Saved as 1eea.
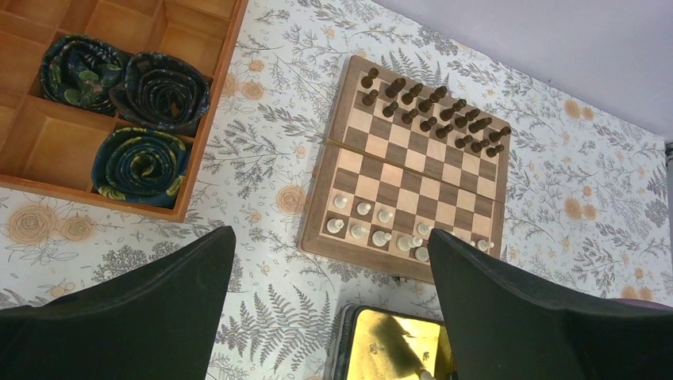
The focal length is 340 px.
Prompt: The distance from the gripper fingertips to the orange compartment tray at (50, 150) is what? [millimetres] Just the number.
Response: 394

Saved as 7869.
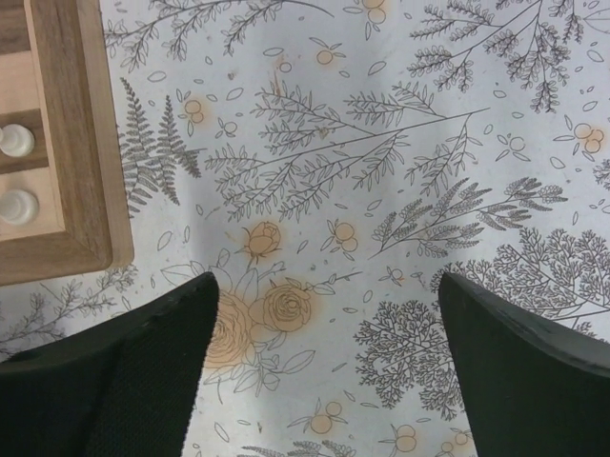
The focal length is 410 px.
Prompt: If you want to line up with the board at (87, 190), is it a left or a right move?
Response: left

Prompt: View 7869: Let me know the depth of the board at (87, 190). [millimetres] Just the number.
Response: 205

